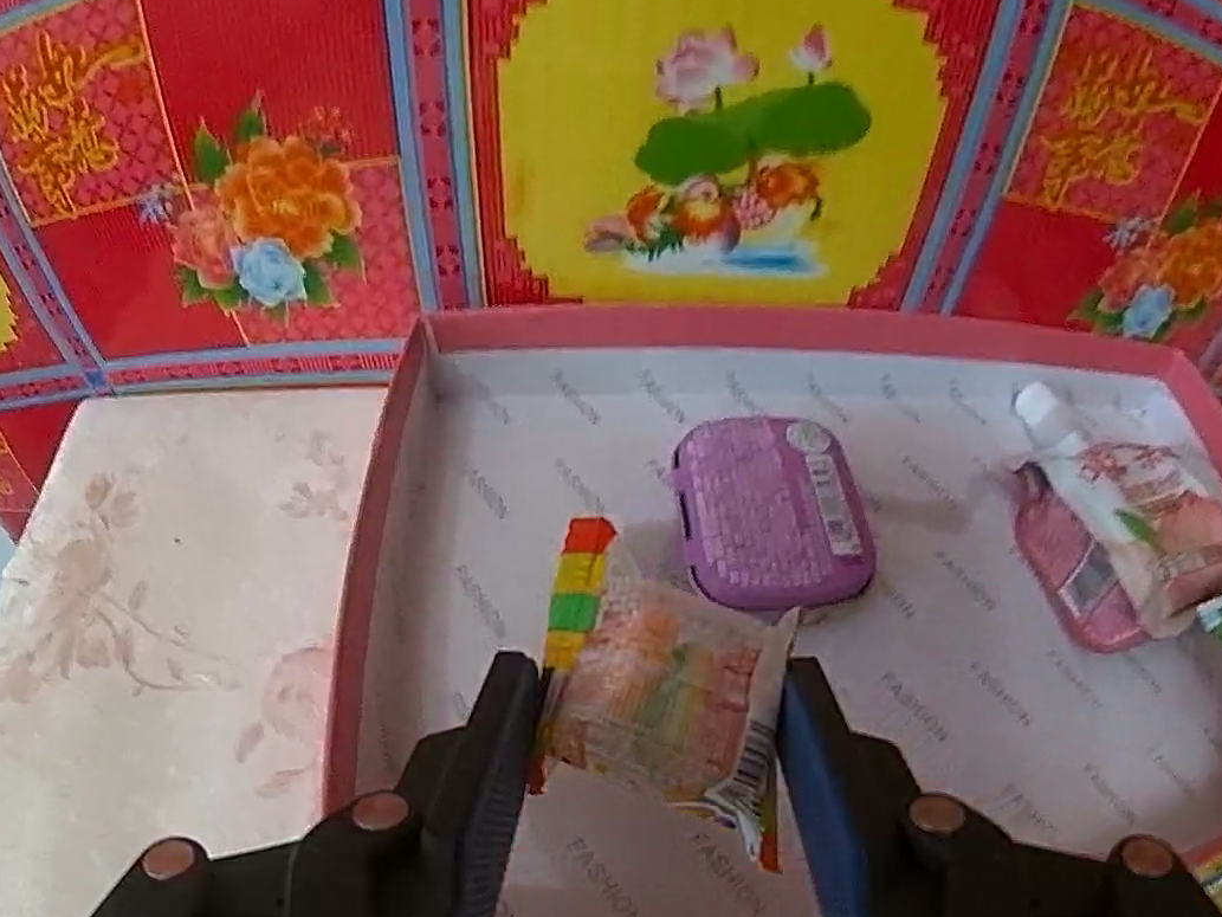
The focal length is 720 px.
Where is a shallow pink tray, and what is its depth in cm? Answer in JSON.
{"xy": [518, 419], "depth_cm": 21.6}
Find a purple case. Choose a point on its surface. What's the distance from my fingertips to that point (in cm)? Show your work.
Where the fingertips would meet: at (647, 670), depth ≈ 13.1 cm
Purple case: at (775, 530), depth ≈ 17.7 cm
Ahead = object depth - fingertip depth = 17.7 - 13.1 = 4.6 cm
Right of the fingertips ≈ 3.2 cm
Down from the fingertips ≈ -2.3 cm
Total distance = √(ahead² + right² + down²) = √(4.6² + 3.2² + (-2.3)²) = 6.1 cm
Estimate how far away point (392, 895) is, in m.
0.067
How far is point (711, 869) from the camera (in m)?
0.142
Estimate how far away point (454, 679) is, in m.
0.164
